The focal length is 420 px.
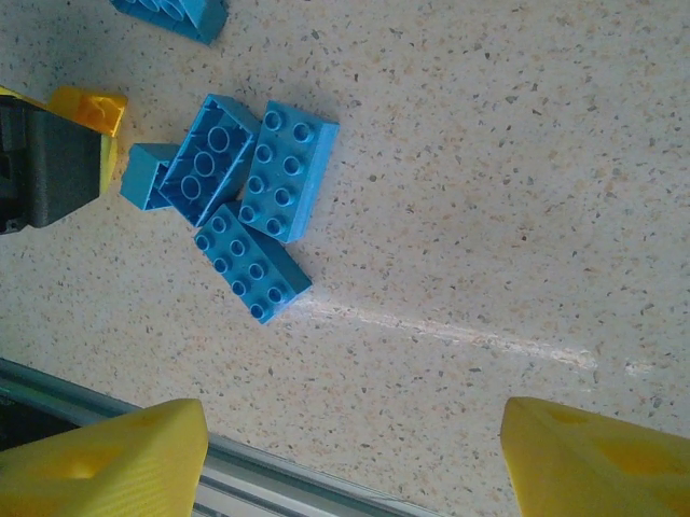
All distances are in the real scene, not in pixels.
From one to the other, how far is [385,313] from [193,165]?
0.437 feet

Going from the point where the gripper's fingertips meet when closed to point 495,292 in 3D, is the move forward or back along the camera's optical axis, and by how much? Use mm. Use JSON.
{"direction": "forward", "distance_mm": 110}

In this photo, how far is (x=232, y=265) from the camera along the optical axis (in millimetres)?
231

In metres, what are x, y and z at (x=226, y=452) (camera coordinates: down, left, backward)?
(0.136, 0.086, -0.300)

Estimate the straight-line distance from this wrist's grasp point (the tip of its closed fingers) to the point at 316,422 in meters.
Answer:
0.183

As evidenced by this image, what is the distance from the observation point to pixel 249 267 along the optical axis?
0.223 m

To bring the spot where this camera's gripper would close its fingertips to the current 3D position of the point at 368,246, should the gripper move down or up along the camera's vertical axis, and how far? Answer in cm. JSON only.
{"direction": "up", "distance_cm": 4.3}

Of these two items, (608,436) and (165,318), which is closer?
(608,436)

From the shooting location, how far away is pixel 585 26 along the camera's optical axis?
0.539 ft

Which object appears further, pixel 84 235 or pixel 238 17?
pixel 84 235

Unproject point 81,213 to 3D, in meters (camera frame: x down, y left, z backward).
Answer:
(-0.034, 0.185, -0.293)

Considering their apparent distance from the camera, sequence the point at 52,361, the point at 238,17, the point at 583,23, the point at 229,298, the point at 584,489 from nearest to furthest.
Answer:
the point at 584,489 → the point at 583,23 → the point at 238,17 → the point at 229,298 → the point at 52,361

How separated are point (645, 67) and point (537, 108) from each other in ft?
0.129

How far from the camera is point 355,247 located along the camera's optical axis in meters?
0.224

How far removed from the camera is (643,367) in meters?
0.187

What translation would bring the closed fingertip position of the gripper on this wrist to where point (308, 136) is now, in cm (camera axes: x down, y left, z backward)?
(-9.2, 1.9, -9.9)

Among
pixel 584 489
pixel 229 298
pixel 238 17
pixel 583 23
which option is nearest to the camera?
pixel 584 489

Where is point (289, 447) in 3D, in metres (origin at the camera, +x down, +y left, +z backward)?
(0.121, 0.037, -0.276)

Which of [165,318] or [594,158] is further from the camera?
[165,318]

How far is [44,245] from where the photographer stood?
1.034 feet

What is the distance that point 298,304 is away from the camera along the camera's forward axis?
245 mm

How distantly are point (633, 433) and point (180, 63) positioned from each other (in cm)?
25.8

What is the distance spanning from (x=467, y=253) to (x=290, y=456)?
179 millimetres

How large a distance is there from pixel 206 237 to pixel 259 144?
0.198 feet

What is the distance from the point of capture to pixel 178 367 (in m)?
0.295

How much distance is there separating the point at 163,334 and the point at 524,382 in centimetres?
23.2

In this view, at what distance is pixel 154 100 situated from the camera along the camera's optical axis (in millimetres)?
247
